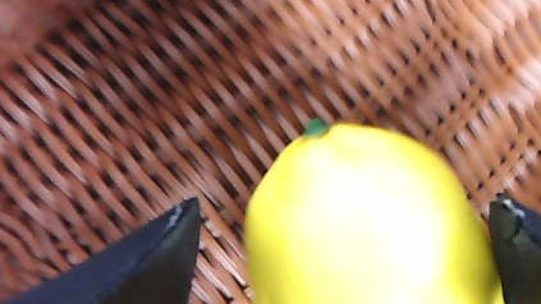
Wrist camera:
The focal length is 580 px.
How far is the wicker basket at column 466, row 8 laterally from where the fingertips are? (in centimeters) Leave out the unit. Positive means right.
+3.5
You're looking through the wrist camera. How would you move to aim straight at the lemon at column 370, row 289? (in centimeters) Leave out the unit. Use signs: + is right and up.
[+0.4, -0.2]
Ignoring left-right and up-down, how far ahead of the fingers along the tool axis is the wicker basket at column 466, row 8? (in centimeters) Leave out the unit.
5.5
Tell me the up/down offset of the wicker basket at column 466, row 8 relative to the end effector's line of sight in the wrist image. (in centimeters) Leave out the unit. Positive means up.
+3.7
